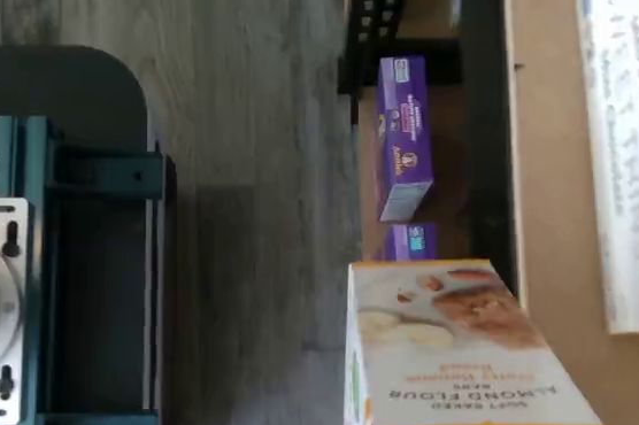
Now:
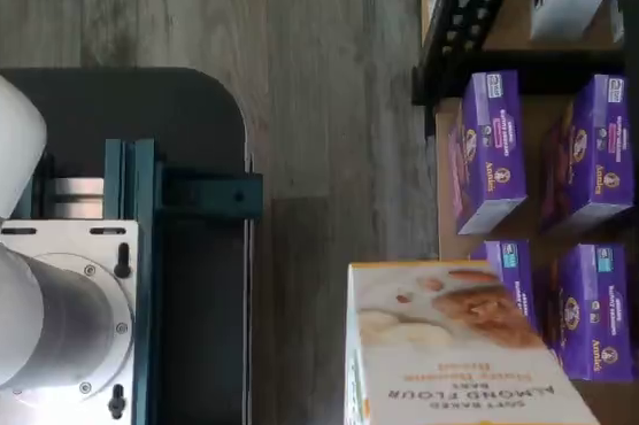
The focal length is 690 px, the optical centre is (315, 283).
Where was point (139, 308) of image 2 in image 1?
[29, 288]
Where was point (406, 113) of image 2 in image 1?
[332, 102]
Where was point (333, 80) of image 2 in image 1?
[259, 69]
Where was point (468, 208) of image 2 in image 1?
[383, 194]
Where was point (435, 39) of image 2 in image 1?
[351, 26]
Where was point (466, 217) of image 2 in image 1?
[382, 203]
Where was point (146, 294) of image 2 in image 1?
[37, 274]
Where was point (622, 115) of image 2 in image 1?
hidden
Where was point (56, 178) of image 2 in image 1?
out of view
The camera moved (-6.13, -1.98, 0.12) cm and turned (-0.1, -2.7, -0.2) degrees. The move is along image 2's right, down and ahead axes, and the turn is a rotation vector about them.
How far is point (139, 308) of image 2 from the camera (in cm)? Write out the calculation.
In image 1: (29, 288)
Lens distortion: small
Corrected for the turn = (29, 288) rotated by (0.1, 2.7, 0.2) degrees = (66, 286)
Shift in x = 66 - 139 = -73 px
Pixels from centre = 66 - 315 = -249 px
Depth = (focal length · move right - pixels from centre · move ahead) / shift = (690 · (-6.13) - (-249) · 0.12) / (-73) = (-4229.7 - (-29.88)) / (-73) = -4199.82 / (-73) = 57.5 cm
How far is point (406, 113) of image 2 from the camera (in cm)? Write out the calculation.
In image 1: (332, 102)
Lens distortion: small
Corrected for the turn = (332, 102) rotated by (0.1, 2.7, 0.2) degrees = (365, 100)
Shift in x = 365 - 406 = -41 px
Pixels from centre = 365 - 315 = 50 px
Depth = (focal length · move right - pixels from centre · move ahead) / shift = (690 · (-6.13) - 50 · 0.12) / (-41) = (-4229.7 - 6) / (-41) = -4235.7 / (-41) = 103.3 cm
